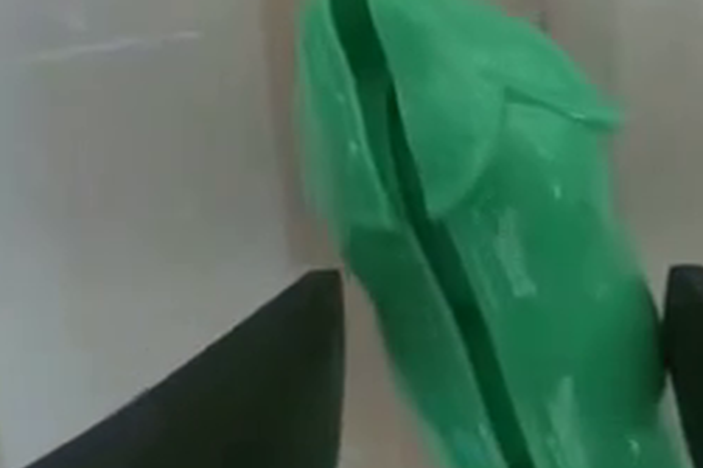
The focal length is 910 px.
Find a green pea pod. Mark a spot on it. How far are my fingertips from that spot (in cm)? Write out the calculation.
Where the fingertips would meet: at (510, 301), depth ≈ 10.9 cm
Green pea pod: at (457, 121), depth ≈ 8.9 cm
Forward = object depth - fingertip depth = 8.9 - 10.9 = -2.0 cm
Right of the fingertips ≈ -0.7 cm
Down from the fingertips ≈ -2.1 cm
Distance = √(forward² + right² + down²) = √((-2.0)² + (-0.7)² + (-2.1)²) = 3.0 cm
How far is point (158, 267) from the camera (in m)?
0.122
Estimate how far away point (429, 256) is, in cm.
9.2
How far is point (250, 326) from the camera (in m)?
0.088
